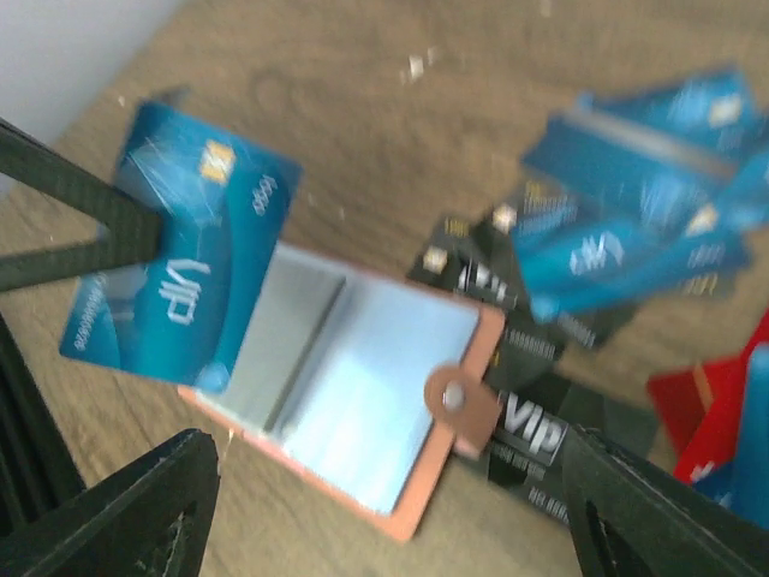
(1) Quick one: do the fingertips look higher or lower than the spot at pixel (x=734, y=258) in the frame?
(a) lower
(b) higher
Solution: (a) lower
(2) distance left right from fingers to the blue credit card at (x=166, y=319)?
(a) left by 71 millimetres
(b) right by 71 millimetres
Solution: (a) left by 71 millimetres
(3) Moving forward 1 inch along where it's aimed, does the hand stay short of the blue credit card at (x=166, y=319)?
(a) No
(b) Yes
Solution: (b) Yes
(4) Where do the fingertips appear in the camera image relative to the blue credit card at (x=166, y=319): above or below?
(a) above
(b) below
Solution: (b) below
